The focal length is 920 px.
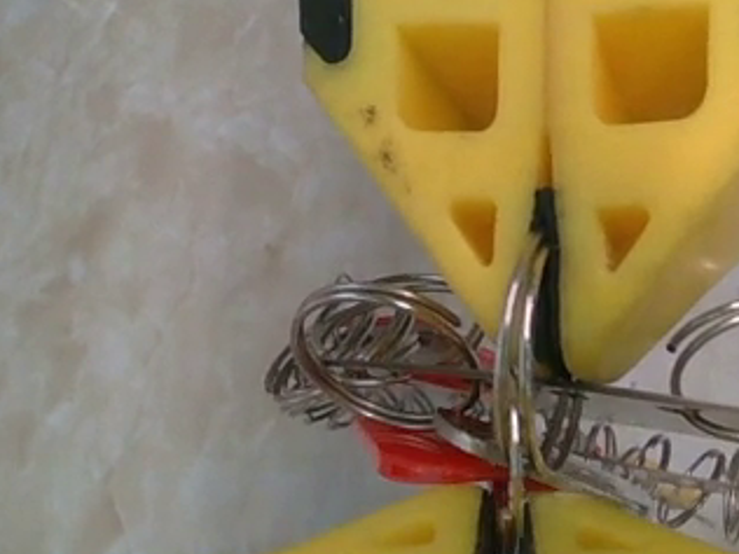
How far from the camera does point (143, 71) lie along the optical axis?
554mm

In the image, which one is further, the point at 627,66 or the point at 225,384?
the point at 225,384

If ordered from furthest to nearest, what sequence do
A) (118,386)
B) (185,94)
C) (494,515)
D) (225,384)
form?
(185,94) → (118,386) → (225,384) → (494,515)

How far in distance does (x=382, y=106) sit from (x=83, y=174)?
492 mm

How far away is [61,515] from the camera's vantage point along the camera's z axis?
0.470 metres

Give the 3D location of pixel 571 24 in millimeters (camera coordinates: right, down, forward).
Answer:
(18, -23, 80)

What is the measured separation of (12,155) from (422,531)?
0.563 meters

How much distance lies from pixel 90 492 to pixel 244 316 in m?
0.111

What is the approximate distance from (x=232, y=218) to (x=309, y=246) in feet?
0.178

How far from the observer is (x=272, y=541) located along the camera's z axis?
0.403 m

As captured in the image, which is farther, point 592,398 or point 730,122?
point 592,398

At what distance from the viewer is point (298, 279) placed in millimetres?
441

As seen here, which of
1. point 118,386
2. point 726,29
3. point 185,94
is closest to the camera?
point 726,29

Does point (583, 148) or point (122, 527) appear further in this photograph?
point (122, 527)

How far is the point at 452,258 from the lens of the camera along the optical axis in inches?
3.48

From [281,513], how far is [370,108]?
337 mm

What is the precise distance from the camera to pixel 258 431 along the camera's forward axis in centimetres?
42.5

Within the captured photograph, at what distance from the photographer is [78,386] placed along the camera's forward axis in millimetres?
494

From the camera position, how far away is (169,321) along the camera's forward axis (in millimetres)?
475

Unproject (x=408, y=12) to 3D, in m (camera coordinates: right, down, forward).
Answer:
(0.004, -0.025, 0.086)

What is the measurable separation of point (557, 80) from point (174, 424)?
39.5 cm

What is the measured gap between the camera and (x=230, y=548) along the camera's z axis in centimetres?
41.3

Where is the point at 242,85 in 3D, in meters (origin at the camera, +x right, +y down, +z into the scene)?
(-0.068, -0.105, 0.507)
